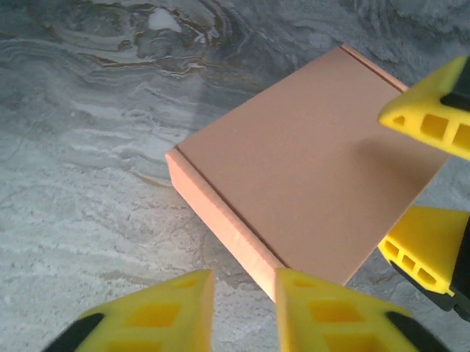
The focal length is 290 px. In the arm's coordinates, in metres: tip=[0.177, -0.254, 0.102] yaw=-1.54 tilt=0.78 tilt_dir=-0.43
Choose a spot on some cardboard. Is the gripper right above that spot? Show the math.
Cardboard: at (297, 179)
Where the gripper would land: (183, 266)
Offset right in the picture ≈ 0.042 m
Offset up in the picture ≈ 0.045 m
Picture right, in the arm's axes = (cos(yaw), sin(yaw)) = (cos(-1.54), sin(-1.54)) = (0.031, -1.000)
Picture up, in the arm's axes = (-sin(yaw), cos(yaw)) = (1.000, 0.031)
Move = offset right × picture right + offset up × picture up = 0.042 × (0.031, -1.000) + 0.045 × (1.000, 0.031) = (0.046, -0.041) m
Target = tip + move = (0.177, -0.254) + (0.046, -0.041) = (0.223, -0.295) m
Distance to move = √(0.046² + (-0.041)²) = 0.062 m
Lined up (within 0.02 m)? 0.062 ≥ 0.02, so no
